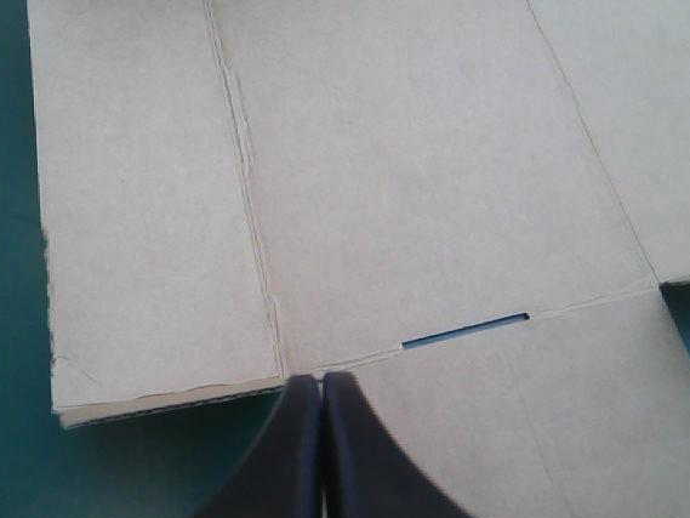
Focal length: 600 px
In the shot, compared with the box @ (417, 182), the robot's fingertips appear lower.
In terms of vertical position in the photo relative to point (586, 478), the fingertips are further up.
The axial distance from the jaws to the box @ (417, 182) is 20 centimeters.
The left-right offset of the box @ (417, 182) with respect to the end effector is 5 centimeters to the right.
